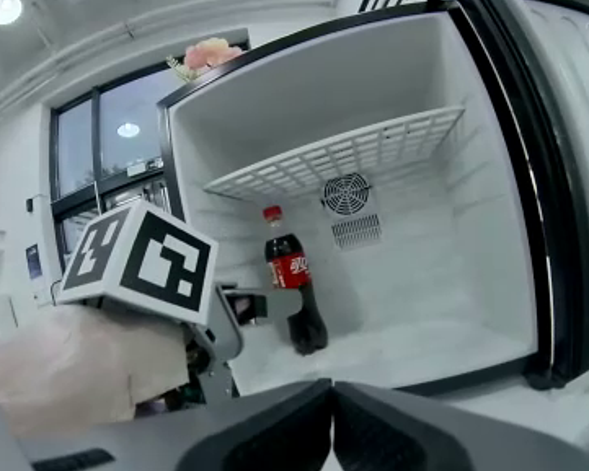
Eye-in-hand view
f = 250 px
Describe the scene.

An open, white-lined fridge or freezer holds a bottle of dark soda and a wire shelf. Another gripper carrying a white block with black-and-white markers reaches in from the left, and dark gripper jaws show at the bottom. Pink flowers sit on top of the appliance, with windows behind.

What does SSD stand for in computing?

Solid-state drive

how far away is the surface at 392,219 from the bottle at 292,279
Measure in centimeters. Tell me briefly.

Around 21.2 centimeters.

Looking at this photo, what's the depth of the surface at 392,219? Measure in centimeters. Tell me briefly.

The surface at 392,219 sits about 42.4 centimeters away.

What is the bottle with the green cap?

The cap is red; it's a cola bottle.

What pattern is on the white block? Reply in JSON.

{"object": "white block", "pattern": "square fiducial-style markers", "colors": ["black", "white"]}

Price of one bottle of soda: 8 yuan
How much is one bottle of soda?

8 yuan

